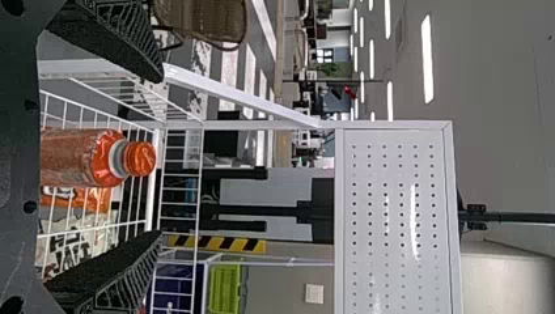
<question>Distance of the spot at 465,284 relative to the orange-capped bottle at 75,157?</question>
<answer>About 2.27 metres</answer>
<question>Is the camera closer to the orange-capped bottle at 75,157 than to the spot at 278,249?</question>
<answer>Yes</answer>
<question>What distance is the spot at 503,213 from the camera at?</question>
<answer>About 1.21 metres</answer>
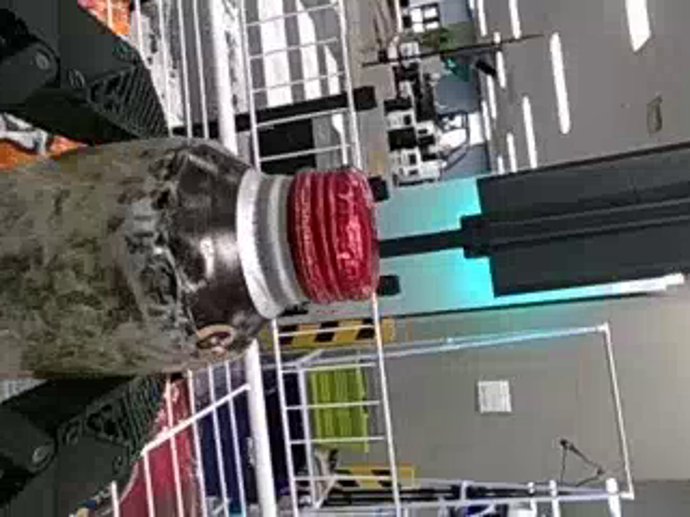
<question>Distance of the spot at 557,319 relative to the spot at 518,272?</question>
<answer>About 0.71 metres</answer>
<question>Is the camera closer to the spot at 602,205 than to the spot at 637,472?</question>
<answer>Yes</answer>
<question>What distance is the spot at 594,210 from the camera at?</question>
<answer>About 1.16 metres</answer>
